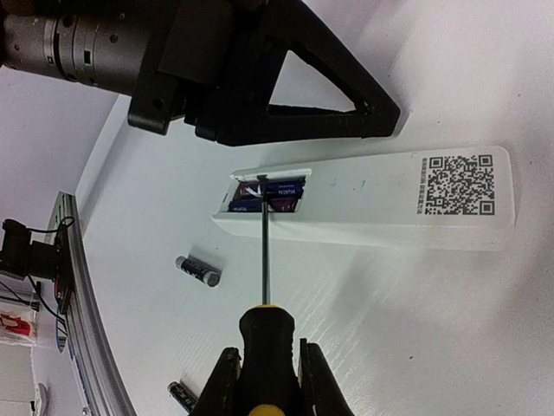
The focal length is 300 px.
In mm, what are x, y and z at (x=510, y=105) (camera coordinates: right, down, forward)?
(108, -46, 98)

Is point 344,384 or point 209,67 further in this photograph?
point 344,384

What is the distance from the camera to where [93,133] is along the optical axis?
54.4 centimetres

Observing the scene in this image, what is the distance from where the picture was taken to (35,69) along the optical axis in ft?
0.324

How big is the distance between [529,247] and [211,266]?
0.592 ft

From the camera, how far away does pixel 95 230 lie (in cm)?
38.6

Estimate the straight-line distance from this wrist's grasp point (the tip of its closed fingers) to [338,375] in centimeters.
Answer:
4.9

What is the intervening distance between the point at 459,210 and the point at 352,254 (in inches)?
2.20

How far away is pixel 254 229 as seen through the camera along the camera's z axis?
16.7 cm

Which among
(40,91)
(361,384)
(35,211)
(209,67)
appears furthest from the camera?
(35,211)

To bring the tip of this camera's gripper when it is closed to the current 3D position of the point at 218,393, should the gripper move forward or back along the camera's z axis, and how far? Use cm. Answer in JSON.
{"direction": "back", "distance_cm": 2.8}

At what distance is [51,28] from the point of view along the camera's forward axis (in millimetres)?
83

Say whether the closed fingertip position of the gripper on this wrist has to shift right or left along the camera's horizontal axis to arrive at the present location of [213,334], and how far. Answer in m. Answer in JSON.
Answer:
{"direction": "left", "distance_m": 0.036}

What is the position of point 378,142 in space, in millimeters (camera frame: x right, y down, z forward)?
(54, -33, 140)

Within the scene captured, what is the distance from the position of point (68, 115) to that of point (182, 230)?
1.584ft

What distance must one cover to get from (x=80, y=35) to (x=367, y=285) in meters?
0.161

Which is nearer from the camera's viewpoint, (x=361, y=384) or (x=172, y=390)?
(x=361, y=384)

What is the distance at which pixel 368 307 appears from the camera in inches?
4.83

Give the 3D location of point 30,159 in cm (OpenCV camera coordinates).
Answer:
(-50.6, -10.4, 48.1)

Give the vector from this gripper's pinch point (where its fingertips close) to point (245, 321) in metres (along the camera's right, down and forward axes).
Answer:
(-0.008, -0.014, 0.003)

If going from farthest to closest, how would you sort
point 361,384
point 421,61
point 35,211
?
point 35,211 > point 421,61 > point 361,384

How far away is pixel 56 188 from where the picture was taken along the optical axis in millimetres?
546

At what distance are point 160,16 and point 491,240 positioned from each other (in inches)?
5.24

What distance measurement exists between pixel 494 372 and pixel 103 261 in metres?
0.395

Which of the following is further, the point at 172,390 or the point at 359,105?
the point at 172,390

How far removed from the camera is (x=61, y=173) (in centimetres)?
53.9

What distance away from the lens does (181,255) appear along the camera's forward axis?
223 millimetres
